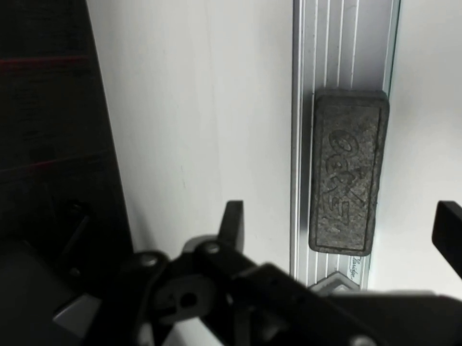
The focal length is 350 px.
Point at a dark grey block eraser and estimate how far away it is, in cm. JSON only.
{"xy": [351, 114], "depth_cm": 23.5}
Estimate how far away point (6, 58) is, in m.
0.94
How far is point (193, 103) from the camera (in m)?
0.56
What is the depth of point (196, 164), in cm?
60.9
